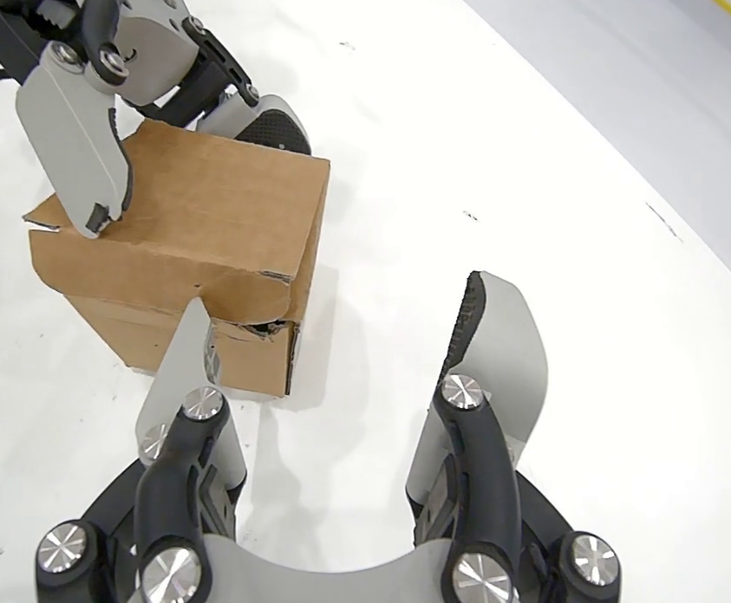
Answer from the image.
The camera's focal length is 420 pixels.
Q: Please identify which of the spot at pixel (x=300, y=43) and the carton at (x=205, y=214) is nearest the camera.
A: carton at (x=205, y=214)
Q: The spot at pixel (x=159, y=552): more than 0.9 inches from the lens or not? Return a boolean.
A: True
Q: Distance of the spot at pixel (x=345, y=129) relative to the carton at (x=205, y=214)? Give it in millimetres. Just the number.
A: 195
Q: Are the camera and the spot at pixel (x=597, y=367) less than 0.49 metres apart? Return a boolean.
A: True
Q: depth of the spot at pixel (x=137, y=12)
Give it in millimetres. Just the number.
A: 138
